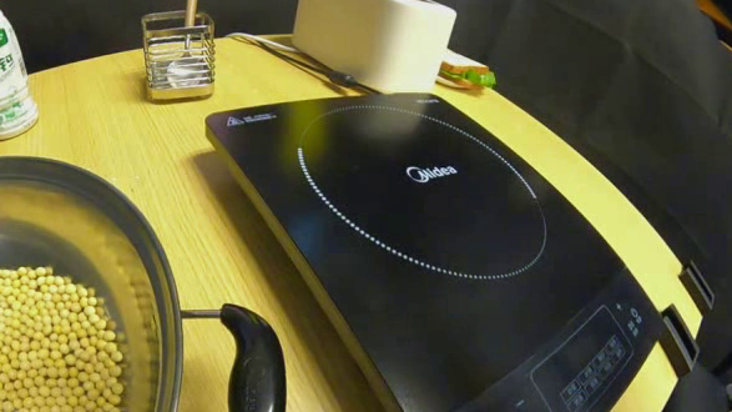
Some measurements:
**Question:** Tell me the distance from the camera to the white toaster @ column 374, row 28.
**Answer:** Roughly 43.9 cm.

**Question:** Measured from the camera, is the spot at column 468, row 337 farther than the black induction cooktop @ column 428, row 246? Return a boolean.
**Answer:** False

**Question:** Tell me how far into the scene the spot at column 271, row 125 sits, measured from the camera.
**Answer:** Roughly 29.3 cm.

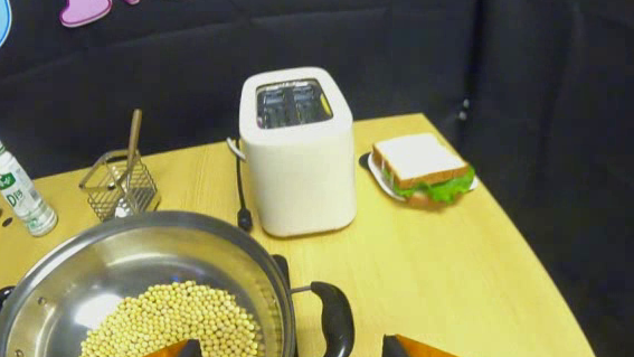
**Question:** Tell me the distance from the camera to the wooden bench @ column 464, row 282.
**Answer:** Roughly 36.5 cm.

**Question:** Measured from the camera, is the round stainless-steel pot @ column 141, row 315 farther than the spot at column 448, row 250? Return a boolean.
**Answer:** False

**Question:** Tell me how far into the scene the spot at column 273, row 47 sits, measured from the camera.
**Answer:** Roughly 72.0 cm.

